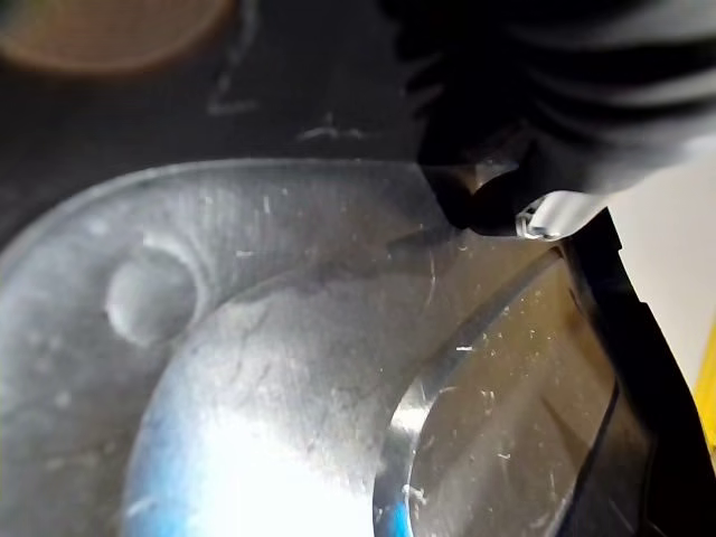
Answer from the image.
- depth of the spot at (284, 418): 8 centimeters
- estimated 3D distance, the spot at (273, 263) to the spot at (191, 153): 4 centimeters
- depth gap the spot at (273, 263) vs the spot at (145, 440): 4 centimeters
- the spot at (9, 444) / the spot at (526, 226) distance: 16 centimeters
